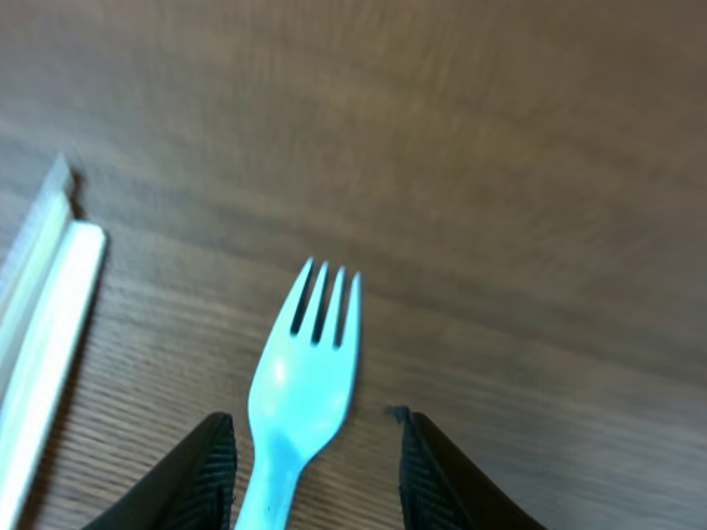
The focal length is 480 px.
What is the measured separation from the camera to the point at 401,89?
0.16 meters

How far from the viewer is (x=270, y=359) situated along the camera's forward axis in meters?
0.13

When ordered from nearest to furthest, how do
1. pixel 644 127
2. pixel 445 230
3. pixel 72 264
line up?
1. pixel 72 264
2. pixel 445 230
3. pixel 644 127

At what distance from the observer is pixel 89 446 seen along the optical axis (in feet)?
0.40

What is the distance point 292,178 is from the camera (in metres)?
0.14

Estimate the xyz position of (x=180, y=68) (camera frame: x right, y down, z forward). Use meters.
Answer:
(-0.054, -0.061, 0.144)

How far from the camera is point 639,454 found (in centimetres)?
15.3

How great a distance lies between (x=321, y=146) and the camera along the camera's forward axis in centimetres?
14.9

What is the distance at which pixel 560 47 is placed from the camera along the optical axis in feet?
0.57

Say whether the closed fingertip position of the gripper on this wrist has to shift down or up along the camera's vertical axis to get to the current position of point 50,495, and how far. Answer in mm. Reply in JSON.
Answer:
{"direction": "down", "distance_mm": 25}

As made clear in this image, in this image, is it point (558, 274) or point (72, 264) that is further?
point (558, 274)

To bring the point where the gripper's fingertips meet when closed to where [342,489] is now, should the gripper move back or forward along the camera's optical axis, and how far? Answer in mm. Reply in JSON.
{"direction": "forward", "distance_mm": 38}

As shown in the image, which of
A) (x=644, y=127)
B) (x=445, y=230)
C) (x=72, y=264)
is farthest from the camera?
(x=644, y=127)

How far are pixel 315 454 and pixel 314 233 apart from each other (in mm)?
63

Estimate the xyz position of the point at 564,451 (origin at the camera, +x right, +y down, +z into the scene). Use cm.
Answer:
(6.4, 5.6, 14.8)

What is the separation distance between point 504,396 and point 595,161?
87mm

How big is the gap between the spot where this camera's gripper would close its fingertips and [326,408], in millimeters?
39

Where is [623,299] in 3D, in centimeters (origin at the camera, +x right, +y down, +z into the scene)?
(8.8, 1.1, 16.1)

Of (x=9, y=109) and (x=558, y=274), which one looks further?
(x=558, y=274)

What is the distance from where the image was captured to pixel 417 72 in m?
0.16

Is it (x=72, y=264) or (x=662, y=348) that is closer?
(x=72, y=264)

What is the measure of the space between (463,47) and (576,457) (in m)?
0.14

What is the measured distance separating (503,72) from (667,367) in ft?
0.37

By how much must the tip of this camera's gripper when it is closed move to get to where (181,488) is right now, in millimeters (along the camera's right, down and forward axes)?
(-16, -4, -32)

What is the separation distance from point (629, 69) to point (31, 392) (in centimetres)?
22.0

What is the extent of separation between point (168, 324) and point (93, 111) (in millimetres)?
68

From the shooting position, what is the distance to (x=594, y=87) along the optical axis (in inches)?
6.84
